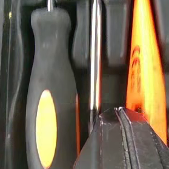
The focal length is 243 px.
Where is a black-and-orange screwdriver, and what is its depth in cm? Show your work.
Position in the image: (49, 121)
Edges: (30, 79), (74, 77)
Size in the image = sqrt((74 - 30)**2 + (79 - 77)**2) = 44 px
Actual size ~ 1.9 cm
Distance = focal length * actual size / size in the image = 243 * 1.9 / 44 = 10.5 cm
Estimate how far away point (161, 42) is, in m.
0.101
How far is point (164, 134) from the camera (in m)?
0.097
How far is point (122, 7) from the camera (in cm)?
10.6
